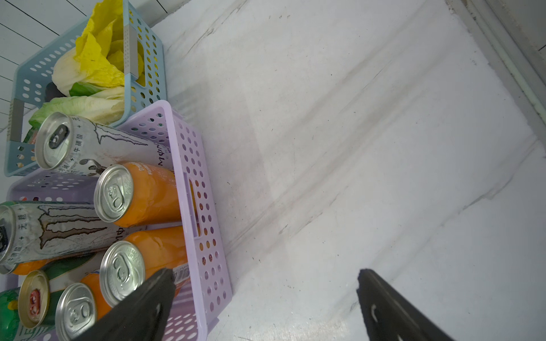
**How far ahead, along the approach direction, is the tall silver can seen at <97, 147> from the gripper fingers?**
roughly 120 millimeters

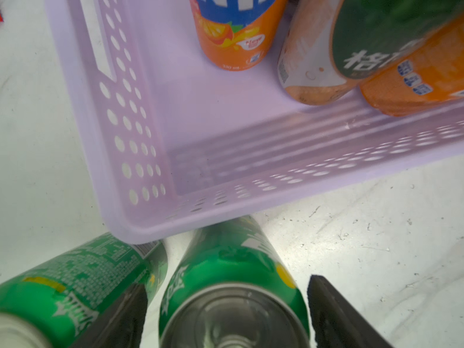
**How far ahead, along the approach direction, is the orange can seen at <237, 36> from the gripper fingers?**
roughly 83 millimeters

